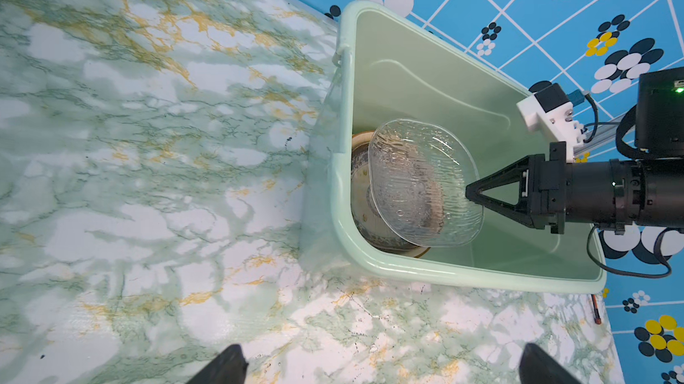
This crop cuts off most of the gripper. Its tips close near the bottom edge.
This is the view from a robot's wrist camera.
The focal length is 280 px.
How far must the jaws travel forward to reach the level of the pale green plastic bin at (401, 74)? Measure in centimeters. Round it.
~32 centimeters
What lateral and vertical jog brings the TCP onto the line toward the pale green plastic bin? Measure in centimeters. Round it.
3 centimeters to the right and 6 centimeters up
